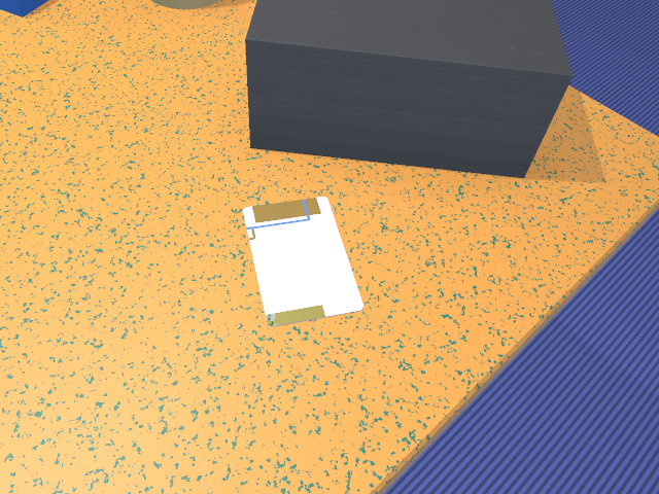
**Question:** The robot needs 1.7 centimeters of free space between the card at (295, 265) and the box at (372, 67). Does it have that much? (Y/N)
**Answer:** Y.

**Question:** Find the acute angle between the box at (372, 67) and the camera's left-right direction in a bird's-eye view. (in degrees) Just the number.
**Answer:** 5

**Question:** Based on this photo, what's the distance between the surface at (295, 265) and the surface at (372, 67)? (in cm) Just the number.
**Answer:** 12.2

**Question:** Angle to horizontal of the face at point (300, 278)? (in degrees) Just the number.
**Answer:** 0

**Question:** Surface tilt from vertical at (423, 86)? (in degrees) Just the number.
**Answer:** 0

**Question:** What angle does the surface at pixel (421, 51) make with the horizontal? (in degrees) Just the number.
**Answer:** 1

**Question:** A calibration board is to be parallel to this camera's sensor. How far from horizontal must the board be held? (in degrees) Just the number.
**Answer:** 38

